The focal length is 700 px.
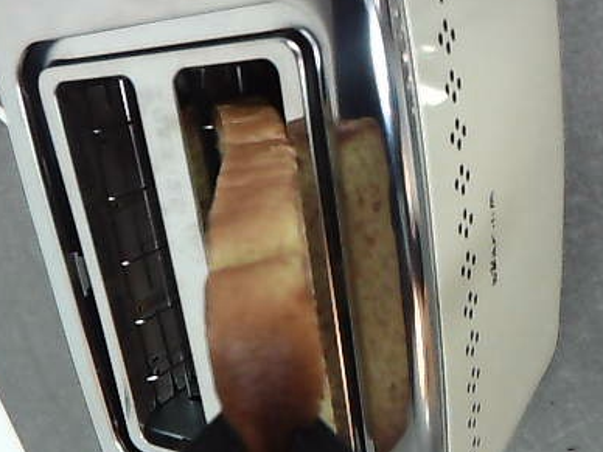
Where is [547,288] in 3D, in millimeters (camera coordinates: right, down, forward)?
(106, 27, 308)

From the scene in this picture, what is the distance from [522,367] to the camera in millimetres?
290

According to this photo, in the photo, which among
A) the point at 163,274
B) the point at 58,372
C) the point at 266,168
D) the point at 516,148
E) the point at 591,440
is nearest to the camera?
the point at 266,168

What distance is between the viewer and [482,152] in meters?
0.220

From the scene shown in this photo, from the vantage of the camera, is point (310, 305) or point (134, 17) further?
point (134, 17)

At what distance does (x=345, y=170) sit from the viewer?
18.4cm

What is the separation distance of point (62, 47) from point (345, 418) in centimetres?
14.2

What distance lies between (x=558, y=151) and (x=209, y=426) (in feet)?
0.789

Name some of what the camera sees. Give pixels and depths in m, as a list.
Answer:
- toaster (488, 137): 0.224 m
- slice (260, 275): 0.111 m

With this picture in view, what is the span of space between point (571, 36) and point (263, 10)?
0.189 m

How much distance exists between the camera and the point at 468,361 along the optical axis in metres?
0.220

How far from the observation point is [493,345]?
0.799 feet

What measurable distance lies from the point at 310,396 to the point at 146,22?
0.429 feet

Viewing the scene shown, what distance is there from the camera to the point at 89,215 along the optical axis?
0.247 metres

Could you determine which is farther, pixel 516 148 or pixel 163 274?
pixel 163 274

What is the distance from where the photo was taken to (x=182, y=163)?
0.692 feet

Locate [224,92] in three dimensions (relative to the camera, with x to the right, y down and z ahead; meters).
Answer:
(-0.022, -0.038, 0.202)

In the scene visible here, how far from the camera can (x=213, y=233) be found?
0.391 feet
